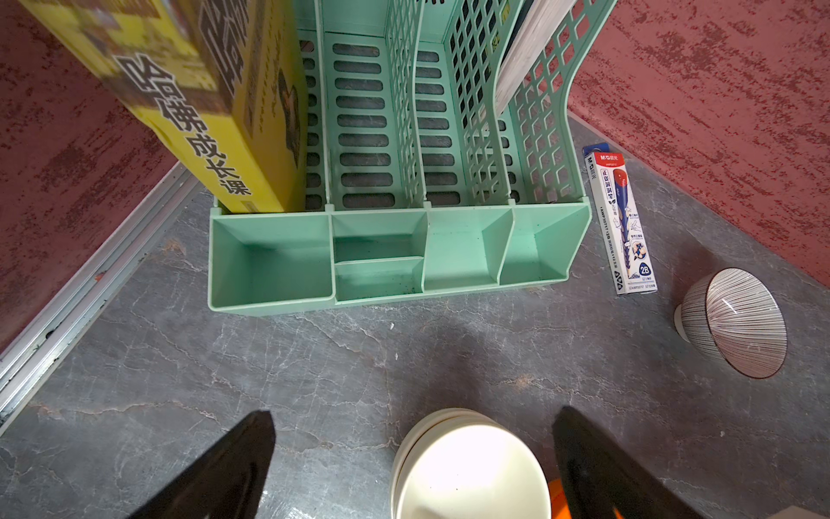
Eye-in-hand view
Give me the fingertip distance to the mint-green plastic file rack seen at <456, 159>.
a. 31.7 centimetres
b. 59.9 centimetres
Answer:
a
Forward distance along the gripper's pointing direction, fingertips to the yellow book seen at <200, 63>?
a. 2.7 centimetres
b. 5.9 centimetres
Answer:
b
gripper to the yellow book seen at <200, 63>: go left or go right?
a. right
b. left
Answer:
b
